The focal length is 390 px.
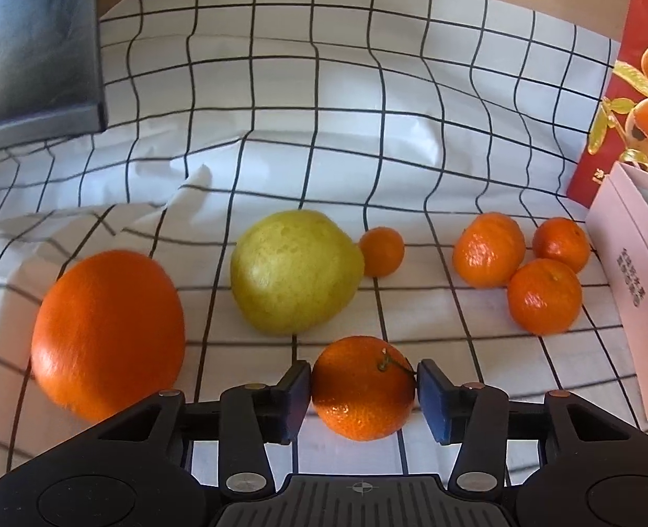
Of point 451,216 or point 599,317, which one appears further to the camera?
point 451,216

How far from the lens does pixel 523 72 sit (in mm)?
295

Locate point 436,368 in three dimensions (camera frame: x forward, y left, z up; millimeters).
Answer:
(124, -37, -35)

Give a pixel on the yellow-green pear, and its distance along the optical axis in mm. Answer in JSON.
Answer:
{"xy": [297, 272], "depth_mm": 173}

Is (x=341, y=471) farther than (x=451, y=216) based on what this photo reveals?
No

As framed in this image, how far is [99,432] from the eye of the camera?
0.07 meters

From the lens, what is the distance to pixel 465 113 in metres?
0.28

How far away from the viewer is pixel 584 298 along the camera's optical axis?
23.0 centimetres

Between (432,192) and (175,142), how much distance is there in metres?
0.20

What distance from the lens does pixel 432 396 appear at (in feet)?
0.36

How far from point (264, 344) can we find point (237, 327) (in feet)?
0.06

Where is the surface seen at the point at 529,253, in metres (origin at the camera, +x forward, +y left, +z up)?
(0.260, -0.150, 0.008)

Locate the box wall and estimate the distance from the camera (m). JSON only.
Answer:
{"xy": [643, 306], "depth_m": 0.190}

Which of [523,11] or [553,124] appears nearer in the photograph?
[523,11]

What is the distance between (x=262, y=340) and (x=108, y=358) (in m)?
0.09

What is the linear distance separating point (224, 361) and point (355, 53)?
242 millimetres

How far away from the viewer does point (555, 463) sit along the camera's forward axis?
5.6 centimetres

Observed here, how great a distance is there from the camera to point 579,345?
0.20m

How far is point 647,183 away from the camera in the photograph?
246 millimetres

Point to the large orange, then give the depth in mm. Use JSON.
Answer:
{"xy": [109, 332], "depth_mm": 133}
